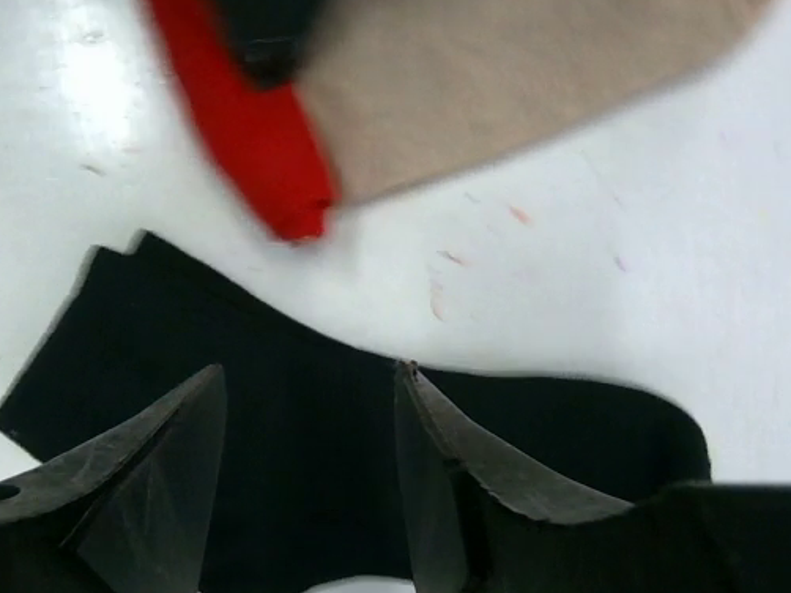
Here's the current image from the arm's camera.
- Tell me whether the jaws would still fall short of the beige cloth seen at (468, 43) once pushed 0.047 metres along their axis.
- Yes.
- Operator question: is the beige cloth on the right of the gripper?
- Yes.
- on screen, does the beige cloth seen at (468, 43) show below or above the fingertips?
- Above.
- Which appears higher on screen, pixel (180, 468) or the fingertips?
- The fingertips.
